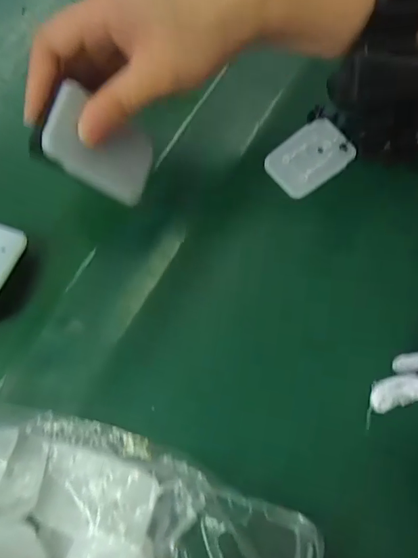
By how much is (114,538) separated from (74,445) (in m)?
0.059

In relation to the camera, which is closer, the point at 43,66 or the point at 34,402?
the point at 43,66

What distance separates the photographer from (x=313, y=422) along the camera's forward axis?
32.2 cm

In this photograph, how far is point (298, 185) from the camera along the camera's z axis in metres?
0.343

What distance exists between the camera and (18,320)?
12.66 inches

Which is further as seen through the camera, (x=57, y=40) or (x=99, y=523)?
(x=99, y=523)

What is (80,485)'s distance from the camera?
10.53 inches

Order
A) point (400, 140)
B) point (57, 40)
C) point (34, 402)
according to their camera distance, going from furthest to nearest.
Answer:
point (400, 140) → point (34, 402) → point (57, 40)

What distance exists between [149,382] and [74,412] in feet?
0.177

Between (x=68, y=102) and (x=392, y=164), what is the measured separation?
0.255m

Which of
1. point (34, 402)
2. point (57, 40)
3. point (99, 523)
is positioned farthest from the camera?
point (34, 402)

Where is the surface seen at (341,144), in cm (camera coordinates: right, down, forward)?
(10.7, -10.8, 35.5)

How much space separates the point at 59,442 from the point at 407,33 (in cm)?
32.6

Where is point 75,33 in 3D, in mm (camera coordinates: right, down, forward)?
(-69, -127, 230)

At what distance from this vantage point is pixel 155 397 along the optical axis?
306 millimetres

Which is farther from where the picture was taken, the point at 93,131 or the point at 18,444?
the point at 18,444

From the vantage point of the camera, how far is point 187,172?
0.369 metres

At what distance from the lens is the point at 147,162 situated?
278 mm

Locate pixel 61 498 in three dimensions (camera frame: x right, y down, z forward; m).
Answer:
(-0.087, 0.130, 0.262)

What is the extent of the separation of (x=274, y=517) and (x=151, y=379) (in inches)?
4.63

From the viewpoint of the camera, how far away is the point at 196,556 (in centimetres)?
27.2

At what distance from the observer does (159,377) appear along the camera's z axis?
1.044 feet

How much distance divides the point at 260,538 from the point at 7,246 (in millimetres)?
250
